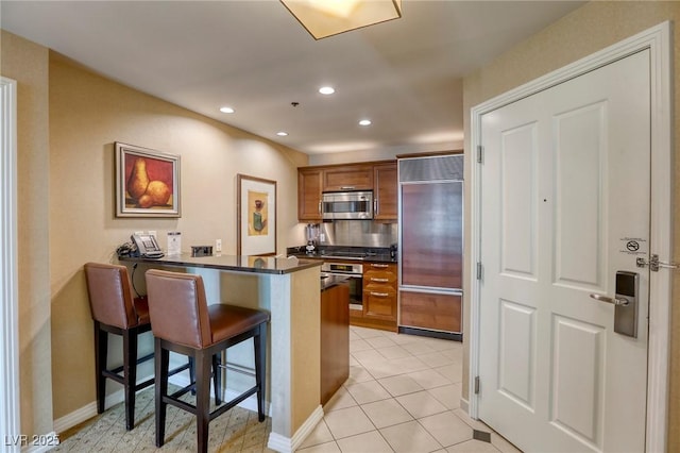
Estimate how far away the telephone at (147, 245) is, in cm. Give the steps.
Edges: (131, 236), (163, 256)
Actual size across the view ≈ 30.2 cm
Apparent size = √((163 - 131)² + (256 - 236)²) = 38 px
Focal length ≈ 310 px
Depth = focal length × actual size / apparent size = 310 × 30.2 / 38 = 246.4 cm
